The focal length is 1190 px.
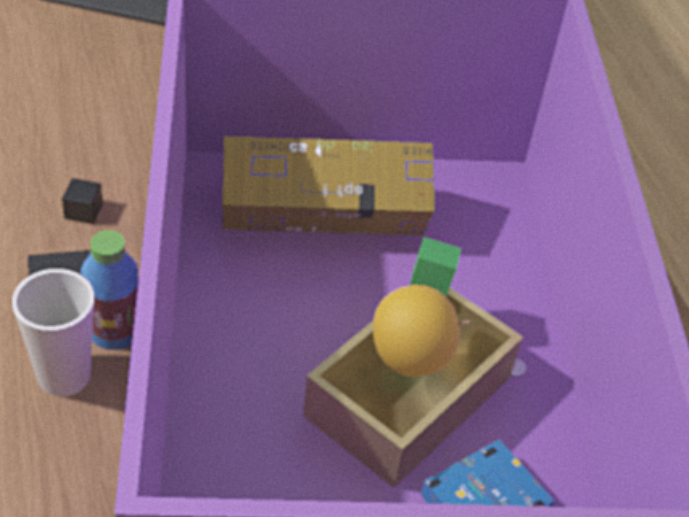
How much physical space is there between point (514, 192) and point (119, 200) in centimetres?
42.3

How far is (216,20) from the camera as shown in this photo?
117.6cm

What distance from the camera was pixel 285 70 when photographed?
122.5 centimetres

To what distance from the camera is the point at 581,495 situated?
1.04m

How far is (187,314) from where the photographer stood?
1.14 m

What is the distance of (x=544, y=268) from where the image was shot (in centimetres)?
122.4

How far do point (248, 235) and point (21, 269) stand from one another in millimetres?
231

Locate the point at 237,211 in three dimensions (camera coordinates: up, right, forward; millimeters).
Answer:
(46, -106, 1175)

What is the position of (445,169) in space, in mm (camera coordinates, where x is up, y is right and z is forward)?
(97, 110, 1314)

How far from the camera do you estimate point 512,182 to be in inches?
51.52

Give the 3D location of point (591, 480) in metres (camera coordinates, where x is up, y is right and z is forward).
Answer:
(-0.194, 0.215, 1.051)

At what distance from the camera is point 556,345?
115.4 centimetres

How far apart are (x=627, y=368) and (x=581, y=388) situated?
0.12 meters

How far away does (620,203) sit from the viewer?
1.00 m

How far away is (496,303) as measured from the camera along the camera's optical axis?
1.18 metres

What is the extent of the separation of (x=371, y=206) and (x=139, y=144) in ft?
0.97
